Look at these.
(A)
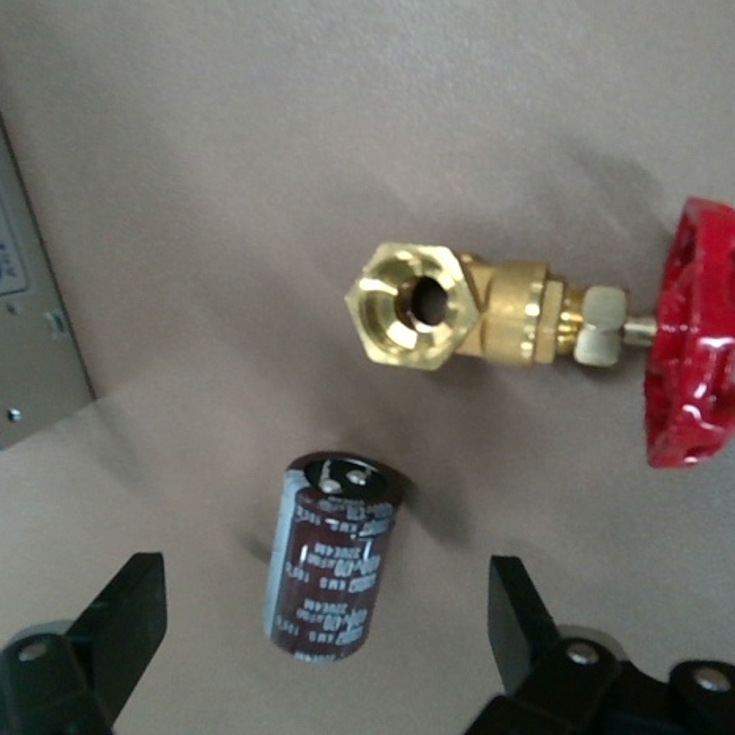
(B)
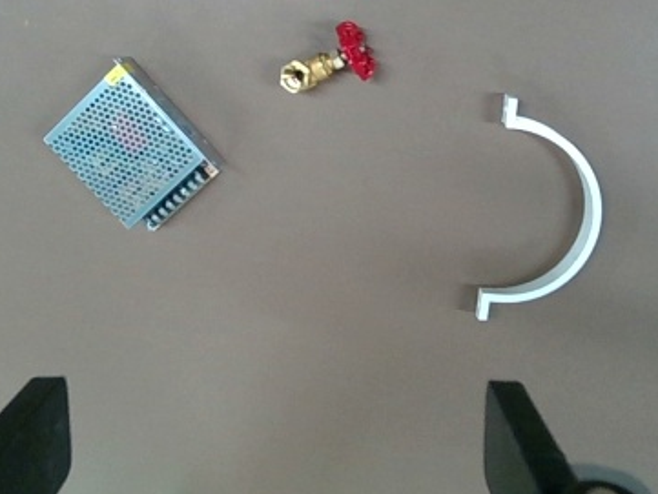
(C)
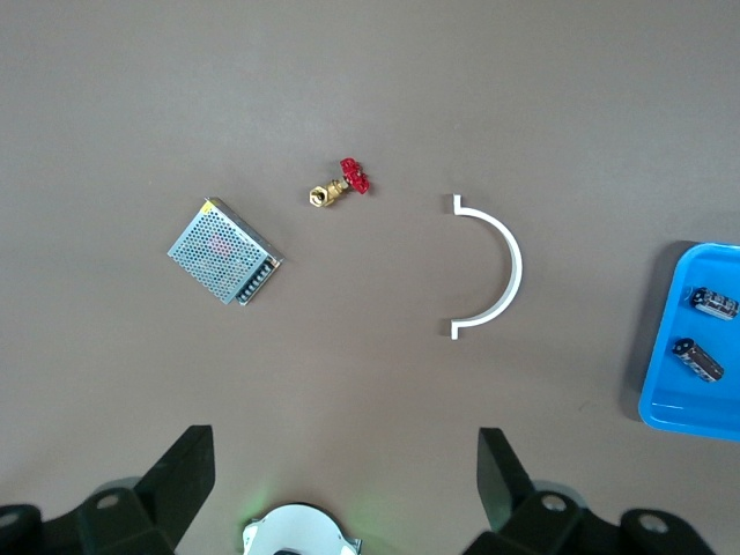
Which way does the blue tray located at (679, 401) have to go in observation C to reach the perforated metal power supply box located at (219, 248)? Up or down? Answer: Up
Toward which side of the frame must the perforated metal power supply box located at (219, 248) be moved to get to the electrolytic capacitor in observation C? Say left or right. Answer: Right
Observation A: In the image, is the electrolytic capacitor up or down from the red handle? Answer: Down
